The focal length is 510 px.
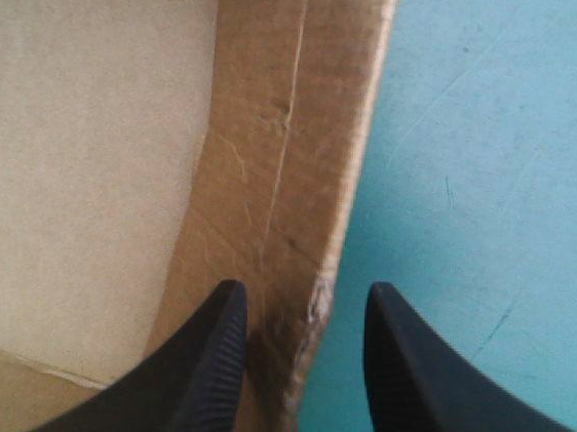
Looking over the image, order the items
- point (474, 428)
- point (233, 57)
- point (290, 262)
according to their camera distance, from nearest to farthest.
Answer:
point (474, 428)
point (290, 262)
point (233, 57)

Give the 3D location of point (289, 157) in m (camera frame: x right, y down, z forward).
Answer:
(0.000, -0.015, 0.130)

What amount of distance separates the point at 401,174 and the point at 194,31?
0.337 ft

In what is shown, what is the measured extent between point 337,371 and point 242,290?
0.117 m

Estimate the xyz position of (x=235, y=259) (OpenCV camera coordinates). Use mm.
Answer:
(-16, 13, 153)

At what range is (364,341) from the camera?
0.118 m

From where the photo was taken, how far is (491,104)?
0.650 feet

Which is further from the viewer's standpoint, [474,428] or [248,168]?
[248,168]

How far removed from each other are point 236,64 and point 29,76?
100 millimetres

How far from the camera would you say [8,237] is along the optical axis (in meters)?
0.222

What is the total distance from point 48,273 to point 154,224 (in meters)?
0.051

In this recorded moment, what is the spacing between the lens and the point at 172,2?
0.669 feet

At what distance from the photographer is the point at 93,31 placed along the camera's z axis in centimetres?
21.0

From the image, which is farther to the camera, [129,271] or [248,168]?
[129,271]

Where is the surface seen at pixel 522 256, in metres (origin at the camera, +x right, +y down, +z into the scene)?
(0.093, 0.016, 0.202)

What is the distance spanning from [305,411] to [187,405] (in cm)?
15.8

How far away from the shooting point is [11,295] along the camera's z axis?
22.4 centimetres

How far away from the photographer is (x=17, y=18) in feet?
0.697

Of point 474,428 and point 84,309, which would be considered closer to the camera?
point 474,428

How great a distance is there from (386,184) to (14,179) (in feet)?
0.513

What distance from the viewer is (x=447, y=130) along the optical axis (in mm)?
201

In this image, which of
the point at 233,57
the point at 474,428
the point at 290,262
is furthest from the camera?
the point at 233,57

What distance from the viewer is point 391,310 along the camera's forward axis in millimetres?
103
